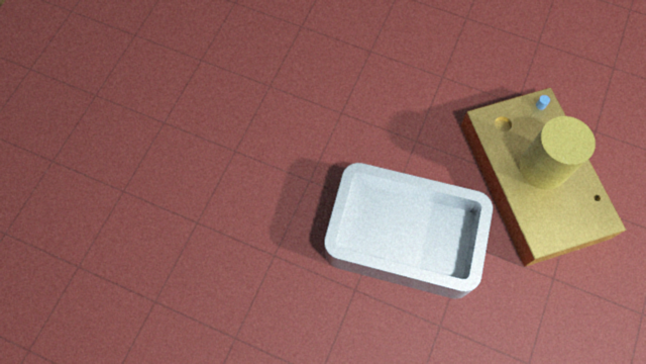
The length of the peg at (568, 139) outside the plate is 4 centimetres.
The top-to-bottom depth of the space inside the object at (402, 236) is 2 centimetres.
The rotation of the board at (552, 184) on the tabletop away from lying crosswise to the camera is 73°.
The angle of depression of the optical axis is 69°.
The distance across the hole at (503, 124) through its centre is 1 centimetre.
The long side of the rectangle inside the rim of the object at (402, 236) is 8 centimetres.
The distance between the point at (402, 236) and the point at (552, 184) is 9 centimetres.
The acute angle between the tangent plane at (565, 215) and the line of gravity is 90°.
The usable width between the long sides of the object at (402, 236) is 5 centimetres.
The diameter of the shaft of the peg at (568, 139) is 3 centimetres.
